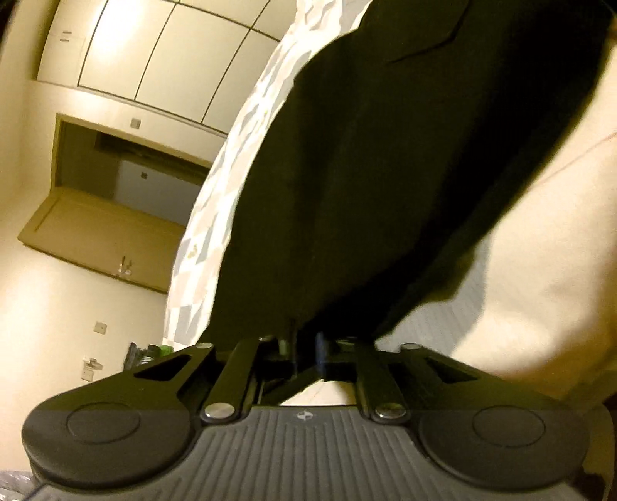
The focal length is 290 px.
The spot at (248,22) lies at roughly 1.52 m from the camera.
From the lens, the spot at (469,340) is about 0.10 m away.
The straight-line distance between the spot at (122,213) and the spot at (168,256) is 0.73 m.
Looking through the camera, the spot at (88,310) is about 1.75 m away.
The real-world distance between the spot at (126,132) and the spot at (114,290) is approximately 1.35 m.
